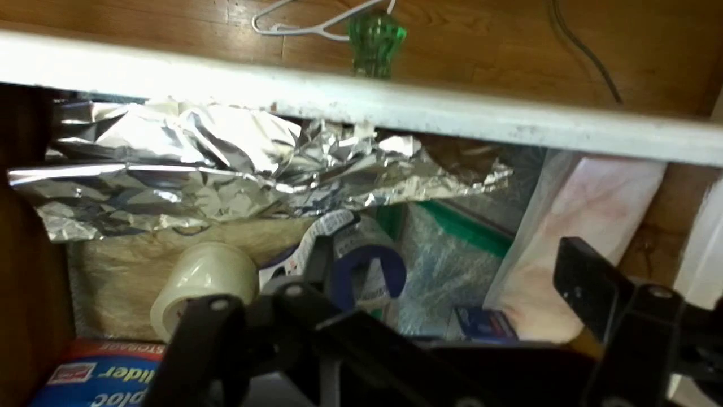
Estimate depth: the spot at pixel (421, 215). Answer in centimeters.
30.6 cm
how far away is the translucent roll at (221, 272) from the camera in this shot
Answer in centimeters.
26.9 cm
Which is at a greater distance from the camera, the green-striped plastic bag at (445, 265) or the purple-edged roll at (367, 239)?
the green-striped plastic bag
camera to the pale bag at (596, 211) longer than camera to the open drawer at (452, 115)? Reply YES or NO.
YES
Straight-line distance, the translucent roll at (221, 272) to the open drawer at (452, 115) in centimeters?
17.6 cm
